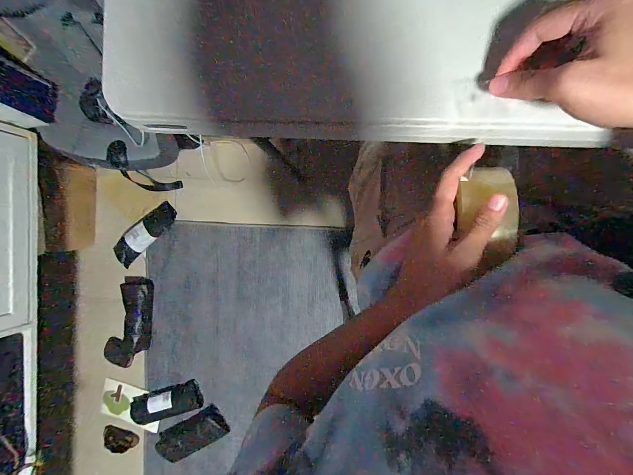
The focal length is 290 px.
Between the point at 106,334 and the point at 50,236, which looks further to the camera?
the point at 106,334

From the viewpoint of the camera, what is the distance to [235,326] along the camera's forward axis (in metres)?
1.123

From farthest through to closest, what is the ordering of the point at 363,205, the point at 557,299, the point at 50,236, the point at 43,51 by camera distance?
the point at 50,236 > the point at 43,51 > the point at 363,205 > the point at 557,299

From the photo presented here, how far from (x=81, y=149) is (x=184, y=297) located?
2.110 ft

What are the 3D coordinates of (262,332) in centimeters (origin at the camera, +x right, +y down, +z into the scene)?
(-20.8, 36.1, 109.4)

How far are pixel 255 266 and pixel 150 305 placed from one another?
0.462 m

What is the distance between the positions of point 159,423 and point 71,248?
764 mm

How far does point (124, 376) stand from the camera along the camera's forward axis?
121.2 cm

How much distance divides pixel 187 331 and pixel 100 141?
0.790 metres

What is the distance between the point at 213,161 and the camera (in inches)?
40.25

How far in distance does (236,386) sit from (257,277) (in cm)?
42.4

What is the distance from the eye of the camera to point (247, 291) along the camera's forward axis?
111.3cm

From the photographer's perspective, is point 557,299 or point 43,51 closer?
point 557,299

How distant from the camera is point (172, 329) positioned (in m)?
1.136

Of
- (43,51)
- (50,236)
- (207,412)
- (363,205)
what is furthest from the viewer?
(207,412)

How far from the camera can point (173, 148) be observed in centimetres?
88.0

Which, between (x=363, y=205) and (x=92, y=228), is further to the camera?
(x=92, y=228)

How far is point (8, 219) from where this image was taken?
0.773 metres

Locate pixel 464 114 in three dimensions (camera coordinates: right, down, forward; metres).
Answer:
(0.140, -0.117, 0.274)

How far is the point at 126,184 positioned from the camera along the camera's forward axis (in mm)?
1273

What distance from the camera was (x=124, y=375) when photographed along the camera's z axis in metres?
1.208

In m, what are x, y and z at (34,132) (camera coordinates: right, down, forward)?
(-0.831, -0.309, 0.846)

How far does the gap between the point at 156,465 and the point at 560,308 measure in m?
1.458
